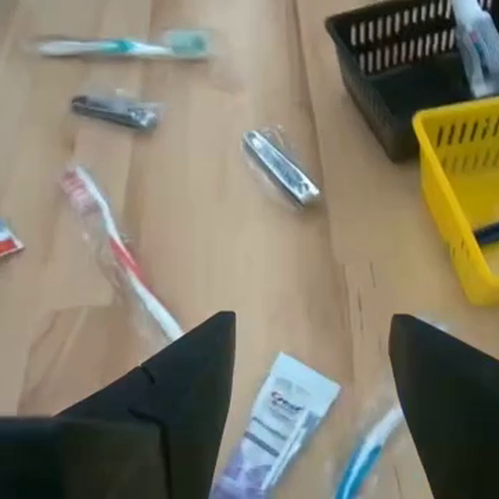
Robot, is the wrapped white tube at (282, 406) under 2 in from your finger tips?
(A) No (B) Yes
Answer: A
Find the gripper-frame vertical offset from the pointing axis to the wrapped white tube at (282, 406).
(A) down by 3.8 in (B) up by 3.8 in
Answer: A
